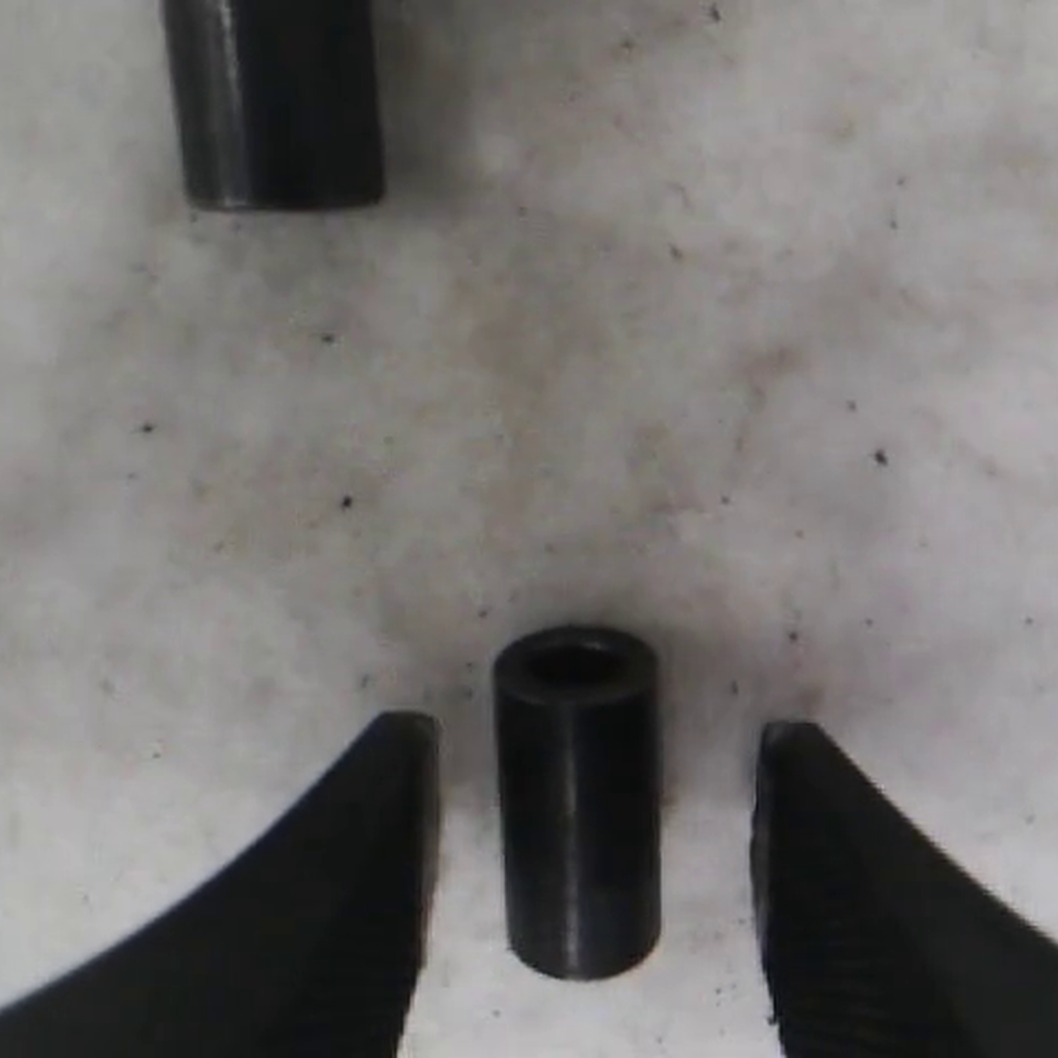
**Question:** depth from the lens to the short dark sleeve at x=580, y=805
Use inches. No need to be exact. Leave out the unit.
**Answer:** 4

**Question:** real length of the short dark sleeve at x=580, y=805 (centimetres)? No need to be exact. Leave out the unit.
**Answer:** 4

